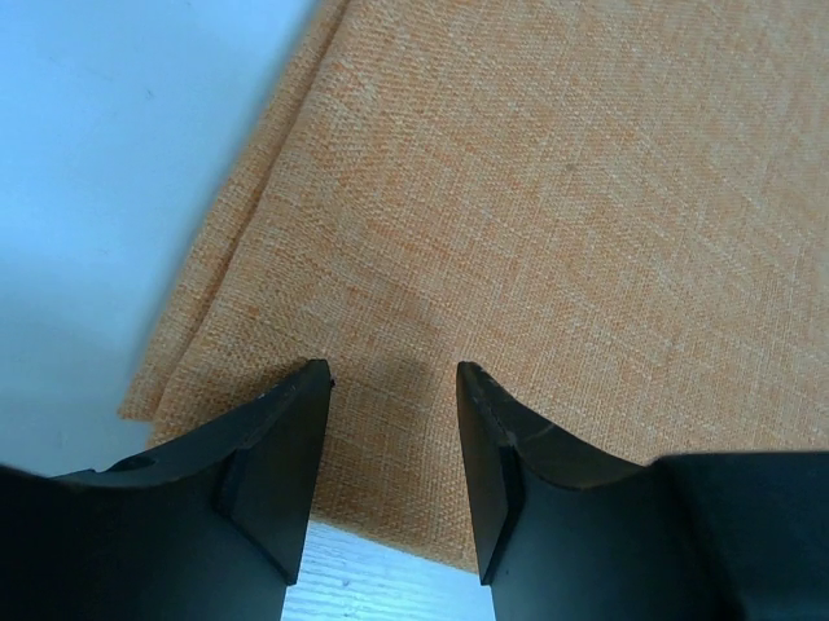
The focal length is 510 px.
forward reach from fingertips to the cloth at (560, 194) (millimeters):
66
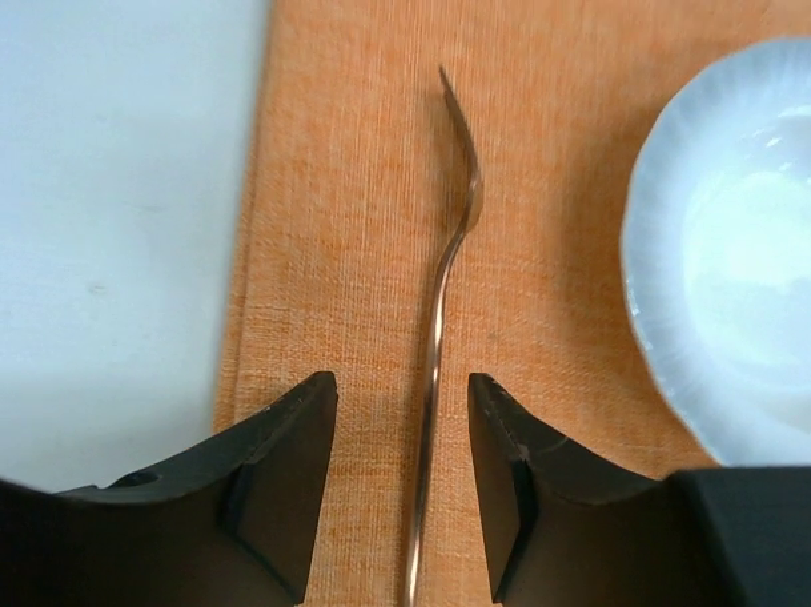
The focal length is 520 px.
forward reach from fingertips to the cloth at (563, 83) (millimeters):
135
